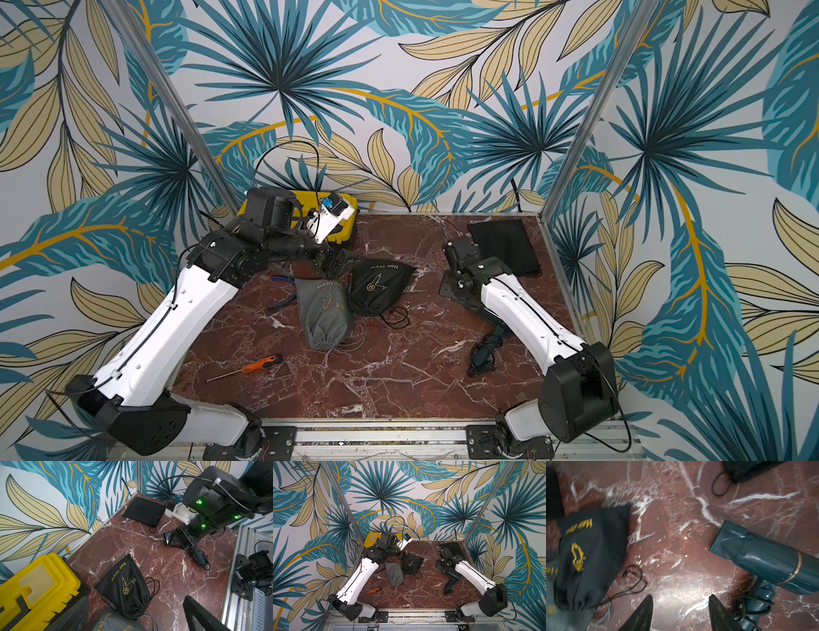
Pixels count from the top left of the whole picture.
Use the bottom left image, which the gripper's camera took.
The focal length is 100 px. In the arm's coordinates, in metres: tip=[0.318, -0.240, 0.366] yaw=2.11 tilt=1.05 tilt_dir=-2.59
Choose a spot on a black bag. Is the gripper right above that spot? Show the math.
Black bag: at (125, 587)
Spot straight below the gripper: (138, 608)
Offset right in the image: about -0.049 m
Offset up in the image: about 0.068 m
Image right, in the arm's axes = (cos(yaw), sin(yaw)) = (cos(2.11), sin(2.11)) = (-0.513, 0.858)
Image up, in the arm's axes = (-sin(yaw), cos(yaw)) = (-0.858, -0.513)
Move = offset right * image right + offset up * image up = -0.049 * (-0.513, 0.858) + 0.068 * (-0.858, -0.513) = (-0.033, -0.077) m
Goal = tip + move = (0.318, -0.240) + (-0.033, -0.077) = (0.285, -0.317) m
Length of the move = sqrt((-0.033)^2 + (-0.077)^2) = 0.084 m
Lined up (within 0.02 m)? 0.084 >= 0.02, so no
